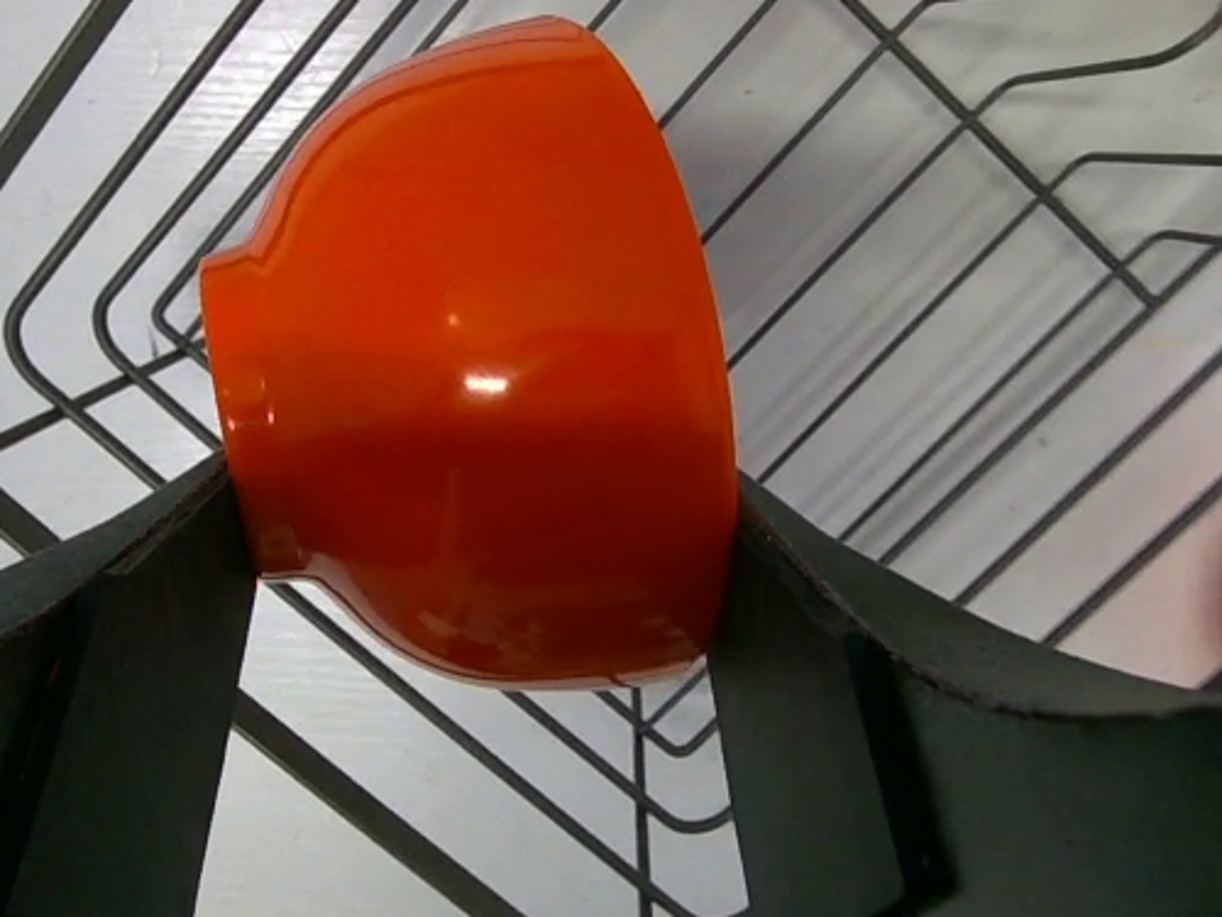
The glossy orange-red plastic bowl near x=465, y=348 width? Close to 2.5 inches.
